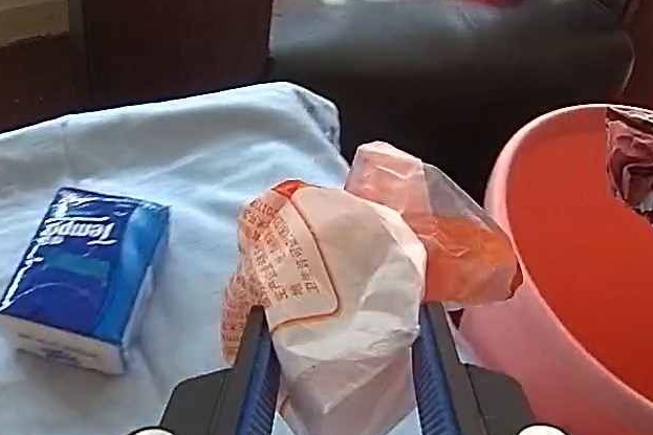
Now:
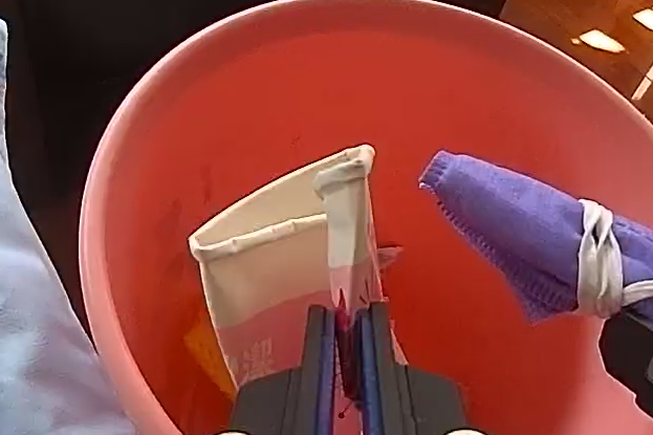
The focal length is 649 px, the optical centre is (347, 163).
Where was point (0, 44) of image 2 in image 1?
[333, 119]
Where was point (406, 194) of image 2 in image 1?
[625, 258]
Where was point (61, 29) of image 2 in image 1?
hidden
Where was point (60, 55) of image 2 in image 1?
hidden
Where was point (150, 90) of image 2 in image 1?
[514, 156]
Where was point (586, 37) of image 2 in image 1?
out of view
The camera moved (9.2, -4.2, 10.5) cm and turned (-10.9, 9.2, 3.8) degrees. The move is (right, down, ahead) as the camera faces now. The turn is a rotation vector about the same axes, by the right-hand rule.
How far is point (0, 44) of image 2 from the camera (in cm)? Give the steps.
In image 1: (333, 119)
Lens distortion: too large to triangulate
Depth by eye ≈ 27.4 cm
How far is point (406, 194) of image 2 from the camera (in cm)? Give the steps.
In image 1: (625, 258)
Lens distortion: too large to triangulate
Depth by eye ≈ 32.9 cm
